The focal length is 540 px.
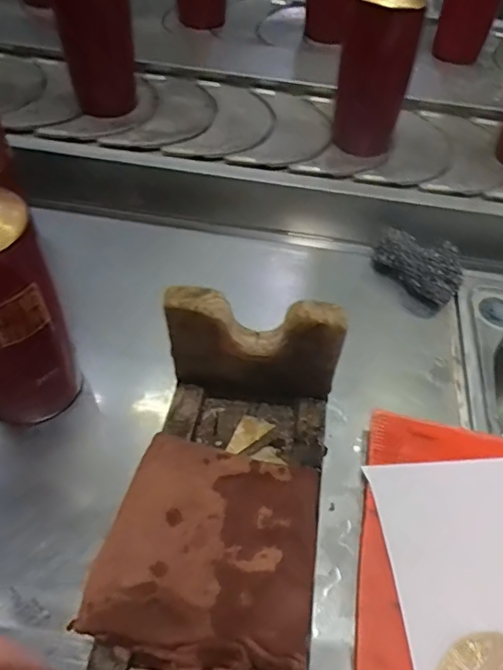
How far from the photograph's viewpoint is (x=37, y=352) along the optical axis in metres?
0.369

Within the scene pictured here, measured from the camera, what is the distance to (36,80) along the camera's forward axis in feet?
2.390

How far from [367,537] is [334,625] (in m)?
0.060

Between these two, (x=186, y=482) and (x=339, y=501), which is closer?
(x=186, y=482)

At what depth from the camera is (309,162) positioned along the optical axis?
63.9 cm

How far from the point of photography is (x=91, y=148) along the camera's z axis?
63.0 cm

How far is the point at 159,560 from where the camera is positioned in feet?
1.043

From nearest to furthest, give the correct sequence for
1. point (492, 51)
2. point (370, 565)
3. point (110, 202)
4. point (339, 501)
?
point (370, 565) < point (339, 501) < point (110, 202) < point (492, 51)

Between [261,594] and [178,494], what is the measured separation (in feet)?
0.251

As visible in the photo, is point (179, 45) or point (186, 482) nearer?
point (186, 482)

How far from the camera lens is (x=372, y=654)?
328 mm

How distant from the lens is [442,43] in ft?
2.593

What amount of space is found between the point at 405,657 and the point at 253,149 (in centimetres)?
54.5

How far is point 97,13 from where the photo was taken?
24.10 inches

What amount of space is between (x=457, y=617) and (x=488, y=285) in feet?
1.093

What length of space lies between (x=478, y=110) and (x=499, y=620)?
629mm

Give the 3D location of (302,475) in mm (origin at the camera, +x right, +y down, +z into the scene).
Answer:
(34, 93, 356)

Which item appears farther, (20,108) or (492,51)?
(492,51)

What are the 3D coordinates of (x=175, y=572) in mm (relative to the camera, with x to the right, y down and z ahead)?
(-44, 138, 317)

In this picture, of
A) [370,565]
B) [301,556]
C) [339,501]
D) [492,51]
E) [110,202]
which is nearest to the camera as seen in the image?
[301,556]

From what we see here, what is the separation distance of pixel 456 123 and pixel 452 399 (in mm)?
426

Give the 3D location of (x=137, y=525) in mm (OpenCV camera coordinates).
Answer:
(-67, 114, 326)

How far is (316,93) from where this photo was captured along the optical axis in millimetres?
744
